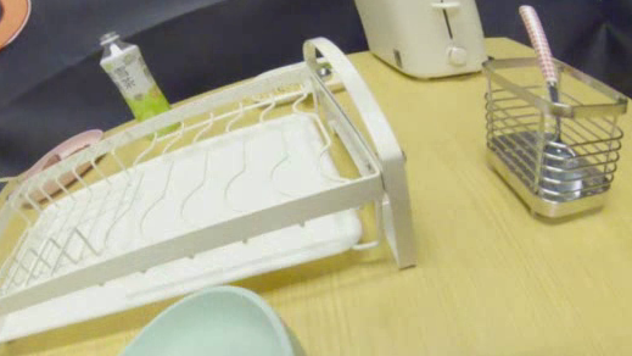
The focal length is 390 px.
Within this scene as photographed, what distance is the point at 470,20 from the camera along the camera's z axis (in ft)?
1.369

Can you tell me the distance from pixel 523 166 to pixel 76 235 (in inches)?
16.55

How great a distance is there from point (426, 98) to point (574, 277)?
13.26 inches

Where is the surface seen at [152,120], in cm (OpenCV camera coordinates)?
(-16.9, -8.1, 39.7)

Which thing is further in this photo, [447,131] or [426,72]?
[426,72]

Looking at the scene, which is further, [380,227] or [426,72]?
[426,72]

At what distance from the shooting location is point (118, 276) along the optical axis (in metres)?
0.203

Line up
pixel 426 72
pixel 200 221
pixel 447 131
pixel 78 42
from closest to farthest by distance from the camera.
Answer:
pixel 200 221, pixel 447 131, pixel 426 72, pixel 78 42

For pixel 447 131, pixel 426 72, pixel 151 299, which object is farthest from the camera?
pixel 426 72

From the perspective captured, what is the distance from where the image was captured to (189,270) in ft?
0.803

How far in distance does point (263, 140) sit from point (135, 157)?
0.753 feet

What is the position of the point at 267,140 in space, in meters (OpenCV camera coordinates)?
(-0.051, -0.048, 0.429)

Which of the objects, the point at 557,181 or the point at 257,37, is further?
the point at 257,37

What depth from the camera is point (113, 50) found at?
495 mm

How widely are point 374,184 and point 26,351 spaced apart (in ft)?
1.069

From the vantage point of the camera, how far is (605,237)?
0.730ft

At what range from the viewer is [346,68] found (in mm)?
243

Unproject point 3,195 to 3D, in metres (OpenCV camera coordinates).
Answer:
(-0.714, -0.016, 0.706)

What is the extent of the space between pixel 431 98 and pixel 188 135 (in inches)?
13.08

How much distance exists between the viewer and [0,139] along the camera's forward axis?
71.9cm

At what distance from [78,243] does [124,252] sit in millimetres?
192

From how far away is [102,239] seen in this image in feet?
1.077

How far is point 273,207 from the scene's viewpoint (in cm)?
20.2
